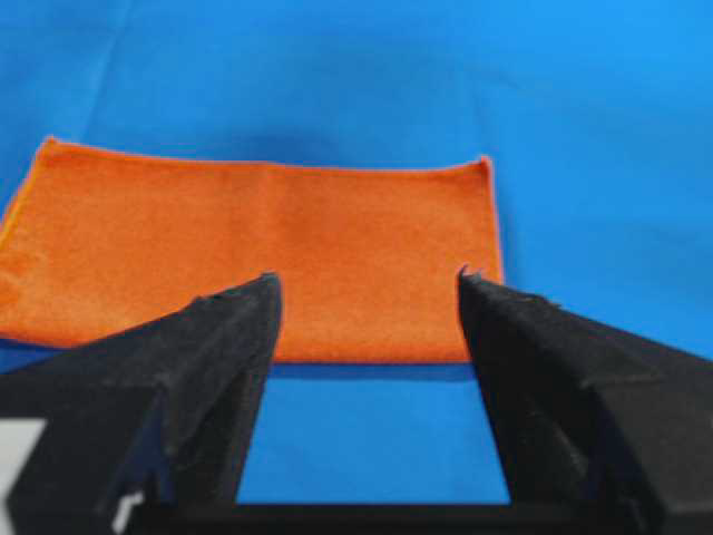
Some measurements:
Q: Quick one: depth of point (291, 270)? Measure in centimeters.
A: 41.3 centimeters.
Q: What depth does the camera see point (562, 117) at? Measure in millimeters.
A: 515 millimeters.
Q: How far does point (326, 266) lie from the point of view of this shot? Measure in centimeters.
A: 41.6 centimeters.
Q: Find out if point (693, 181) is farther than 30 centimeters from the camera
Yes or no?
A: Yes.
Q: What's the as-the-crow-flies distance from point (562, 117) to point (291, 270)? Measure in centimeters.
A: 24.1 centimeters.
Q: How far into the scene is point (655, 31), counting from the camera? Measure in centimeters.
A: 58.8 centimeters.
